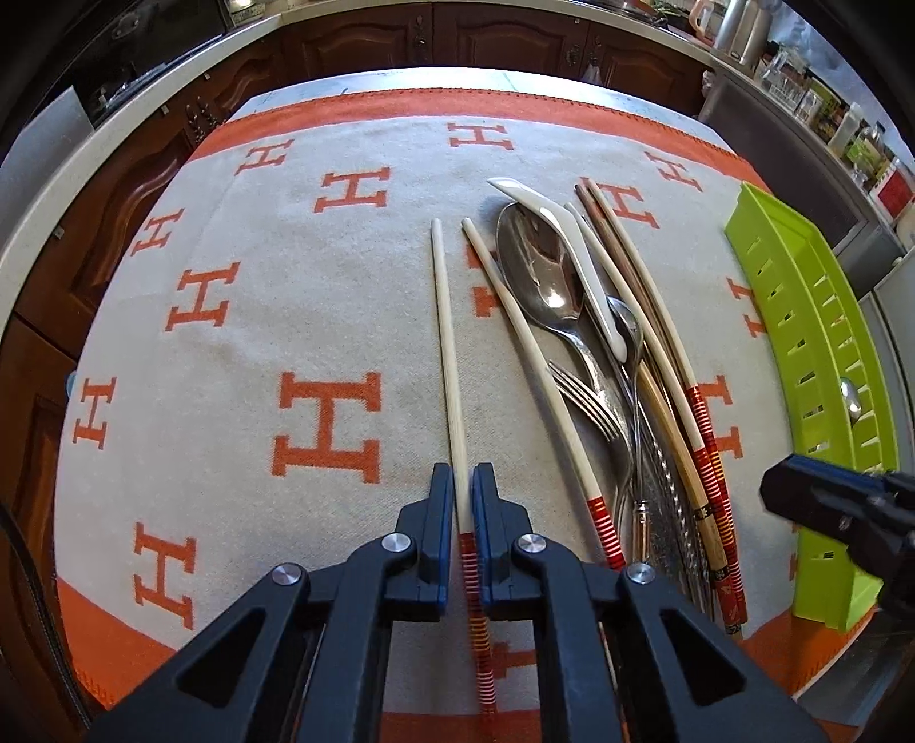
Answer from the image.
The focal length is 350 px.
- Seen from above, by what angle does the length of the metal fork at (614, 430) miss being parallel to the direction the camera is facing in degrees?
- 29°.
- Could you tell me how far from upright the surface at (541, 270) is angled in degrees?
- 70°.
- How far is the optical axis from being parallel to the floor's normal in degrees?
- 24°.
